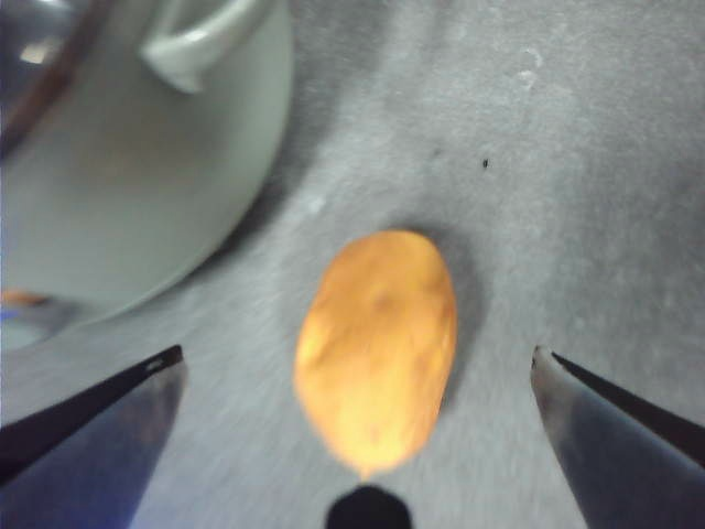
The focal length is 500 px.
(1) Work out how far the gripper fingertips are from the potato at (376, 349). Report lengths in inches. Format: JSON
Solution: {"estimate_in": 1.8}
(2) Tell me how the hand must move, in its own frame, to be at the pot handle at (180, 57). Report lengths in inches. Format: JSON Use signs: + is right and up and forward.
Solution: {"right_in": -2.1, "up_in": 3.0, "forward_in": 1.9}
